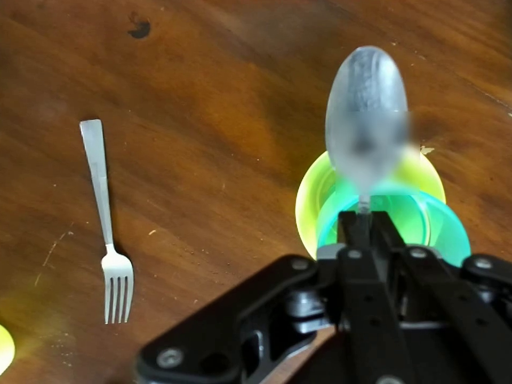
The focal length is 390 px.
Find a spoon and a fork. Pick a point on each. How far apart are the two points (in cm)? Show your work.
Spoon: at (366, 101), depth ≈ 16.5 cm
Fork: at (101, 186), depth ≈ 35.5 cm
Difference in the image plane ≈ 20.8 cm
Depth difference = 35.5 − 16.5 = 19.0 cm
Total distance = √(difference in the image plane² + depth difference²) = √(20.8² + 19.0²) = 28.2 cm
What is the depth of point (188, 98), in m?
0.344
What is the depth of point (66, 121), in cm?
34.8
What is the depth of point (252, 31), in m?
0.335
